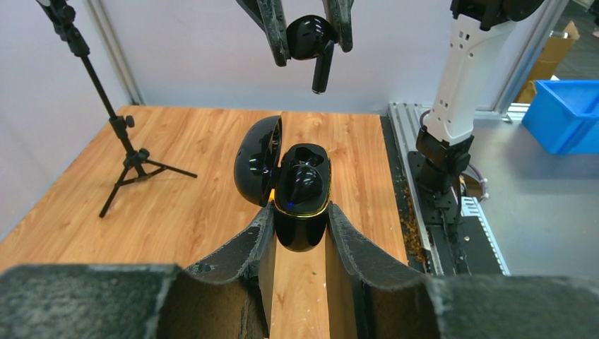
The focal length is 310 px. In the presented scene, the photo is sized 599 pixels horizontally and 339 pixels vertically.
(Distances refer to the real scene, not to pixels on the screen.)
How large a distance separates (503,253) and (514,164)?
261 mm

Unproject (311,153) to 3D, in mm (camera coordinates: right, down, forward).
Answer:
(3, -8, 136)

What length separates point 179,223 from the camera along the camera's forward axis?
1.841 feet

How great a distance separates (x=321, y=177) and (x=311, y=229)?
21 mm

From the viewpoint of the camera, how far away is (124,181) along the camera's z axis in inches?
24.00

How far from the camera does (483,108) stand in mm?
834

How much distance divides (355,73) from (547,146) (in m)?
0.49

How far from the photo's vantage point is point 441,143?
0.51 metres

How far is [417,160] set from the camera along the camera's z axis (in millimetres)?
670

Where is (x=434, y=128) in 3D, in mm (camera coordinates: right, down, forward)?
(218, -73, 511)

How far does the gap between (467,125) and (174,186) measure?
0.56 meters

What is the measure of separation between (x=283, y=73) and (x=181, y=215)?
449mm

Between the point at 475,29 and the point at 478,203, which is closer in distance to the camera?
the point at 475,29

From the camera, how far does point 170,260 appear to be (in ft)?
1.67

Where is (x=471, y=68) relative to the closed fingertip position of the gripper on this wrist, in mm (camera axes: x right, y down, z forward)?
(228, -159, 262)

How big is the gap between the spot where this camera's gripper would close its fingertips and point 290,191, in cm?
3.4

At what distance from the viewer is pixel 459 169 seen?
1.776 ft

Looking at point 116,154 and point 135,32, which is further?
point 135,32

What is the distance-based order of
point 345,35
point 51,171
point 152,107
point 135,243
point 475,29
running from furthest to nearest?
point 152,107 > point 51,171 > point 135,243 > point 475,29 > point 345,35

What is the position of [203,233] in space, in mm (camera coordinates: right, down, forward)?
(-181, 110, 546)

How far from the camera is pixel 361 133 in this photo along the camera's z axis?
75.8cm

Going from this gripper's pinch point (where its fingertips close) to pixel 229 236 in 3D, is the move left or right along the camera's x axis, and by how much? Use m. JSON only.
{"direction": "left", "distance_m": 0.132}

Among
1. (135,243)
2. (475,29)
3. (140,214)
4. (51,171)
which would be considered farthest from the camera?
(51,171)

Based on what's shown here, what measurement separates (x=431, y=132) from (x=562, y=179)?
370 millimetres

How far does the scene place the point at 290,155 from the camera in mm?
133

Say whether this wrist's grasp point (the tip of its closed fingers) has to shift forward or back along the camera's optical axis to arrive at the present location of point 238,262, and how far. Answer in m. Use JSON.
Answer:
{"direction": "back", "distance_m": 0.070}
